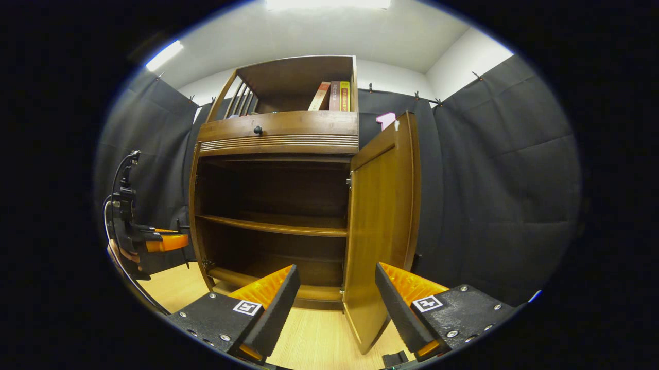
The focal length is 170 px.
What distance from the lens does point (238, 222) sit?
455 mm

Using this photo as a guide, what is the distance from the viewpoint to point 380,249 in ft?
0.716

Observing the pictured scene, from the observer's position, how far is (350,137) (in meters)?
0.428

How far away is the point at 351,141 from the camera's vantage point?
1.400 feet

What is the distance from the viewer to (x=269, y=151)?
16.84 inches

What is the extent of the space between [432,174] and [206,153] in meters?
1.200

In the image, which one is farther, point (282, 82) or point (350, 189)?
point (282, 82)

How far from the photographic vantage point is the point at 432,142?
3.125 feet

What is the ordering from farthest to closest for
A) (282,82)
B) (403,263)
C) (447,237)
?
(447,237)
(282,82)
(403,263)

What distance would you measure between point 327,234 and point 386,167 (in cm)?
28.7

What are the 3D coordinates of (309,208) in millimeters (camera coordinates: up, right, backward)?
(-114, -110, -815)

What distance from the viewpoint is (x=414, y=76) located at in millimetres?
1498

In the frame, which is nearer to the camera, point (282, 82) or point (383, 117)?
point (282, 82)

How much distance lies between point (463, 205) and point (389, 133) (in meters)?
0.920

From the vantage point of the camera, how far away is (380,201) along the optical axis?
23.5cm

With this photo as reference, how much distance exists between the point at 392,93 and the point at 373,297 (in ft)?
4.641

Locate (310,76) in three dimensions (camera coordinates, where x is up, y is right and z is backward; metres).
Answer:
(0.683, -0.109, -0.687)

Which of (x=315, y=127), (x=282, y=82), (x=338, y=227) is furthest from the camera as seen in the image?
(x=282, y=82)

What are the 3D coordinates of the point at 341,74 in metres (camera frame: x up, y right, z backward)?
(0.669, 0.054, -0.658)

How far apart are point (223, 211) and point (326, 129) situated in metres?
0.621

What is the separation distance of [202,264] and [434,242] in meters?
1.281

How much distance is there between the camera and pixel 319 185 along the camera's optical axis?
2.688ft

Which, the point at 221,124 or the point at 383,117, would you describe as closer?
the point at 221,124
